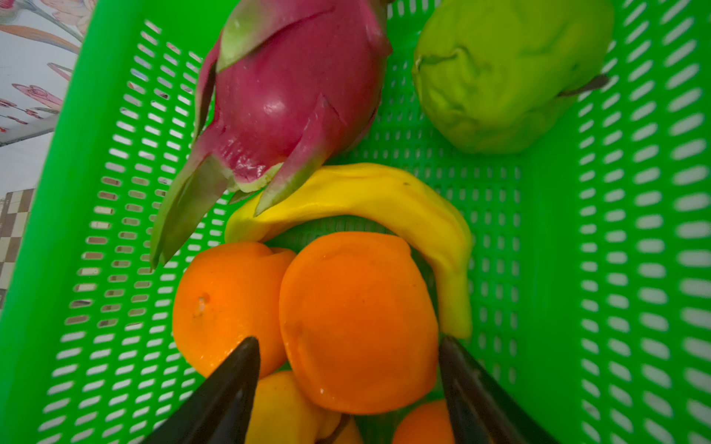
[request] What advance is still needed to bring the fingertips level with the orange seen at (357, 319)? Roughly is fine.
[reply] Approximately 1 cm
